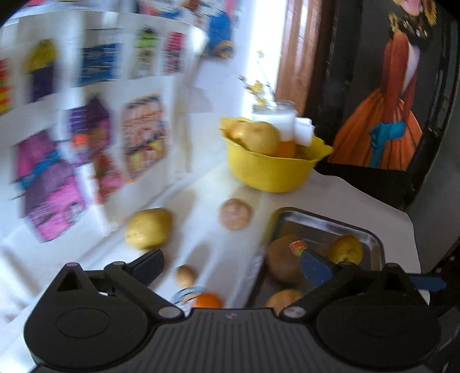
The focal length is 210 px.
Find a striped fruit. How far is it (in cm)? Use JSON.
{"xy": [235, 214], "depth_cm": 30.4}
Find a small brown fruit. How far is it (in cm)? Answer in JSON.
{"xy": [185, 275], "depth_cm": 22.9}
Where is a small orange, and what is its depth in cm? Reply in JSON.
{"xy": [208, 300], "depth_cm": 20.4}
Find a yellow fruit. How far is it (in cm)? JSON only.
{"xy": [148, 228], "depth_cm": 24.5}
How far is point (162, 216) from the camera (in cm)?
26.6
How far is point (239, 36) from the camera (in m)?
0.339
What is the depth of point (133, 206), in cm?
27.2
